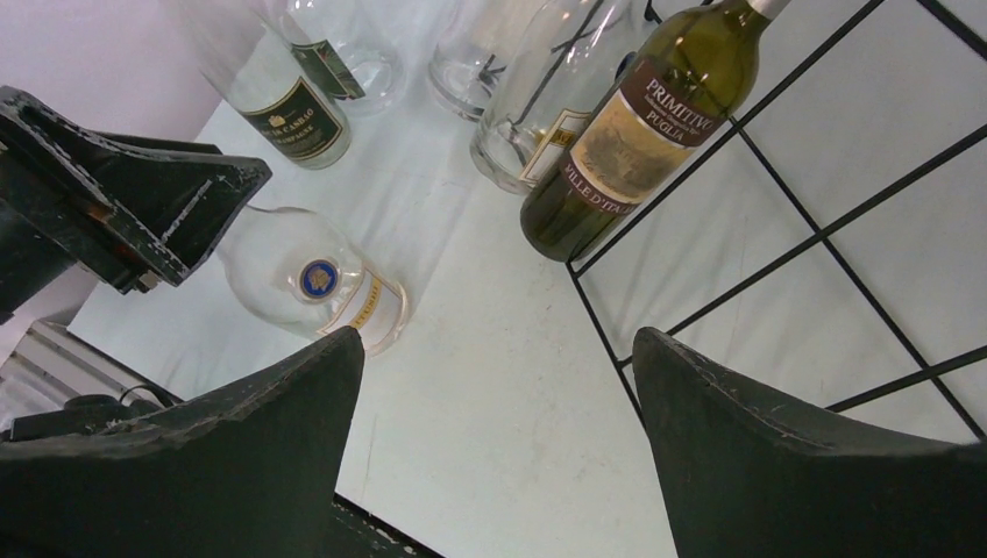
As the camera sees it, are both 'the gripper isn't left of the wine bottle at (680, 92)' and 'the wine bottle at (680, 92) isn't right of the gripper' true?
no
If I push the wine bottle at (680, 92) from its right side, will it move toward the centre or away from the centre of the photo?
toward the centre
